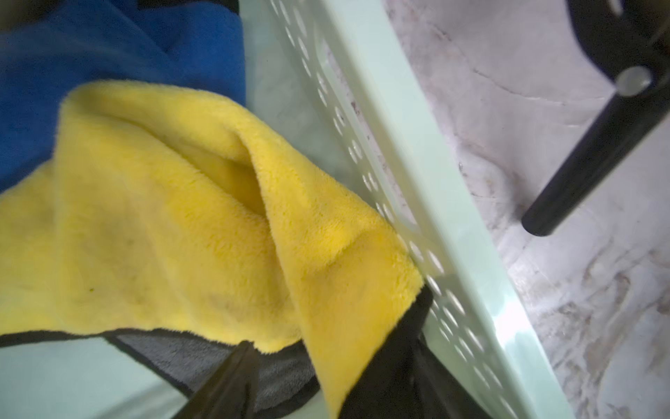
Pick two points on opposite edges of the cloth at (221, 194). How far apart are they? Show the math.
Physical size ≈ 10.1 cm
Opposite edges: (188, 330), (243, 108)
Size in the image = sqrt((243 - 188)^2 + (330 - 108)^2) = 229 px
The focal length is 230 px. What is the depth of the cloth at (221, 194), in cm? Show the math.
Depth = focal length * physical size / size in the image = 230 * 10.1 / 229 = 10.1 cm
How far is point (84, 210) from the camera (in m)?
0.101
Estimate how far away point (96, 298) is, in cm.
10.8
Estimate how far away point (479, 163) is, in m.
0.137
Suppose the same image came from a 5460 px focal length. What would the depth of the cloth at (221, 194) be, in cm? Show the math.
Depth = focal length * physical size / size in the image = 5460 * 10.1 / 229 = 240.8 cm
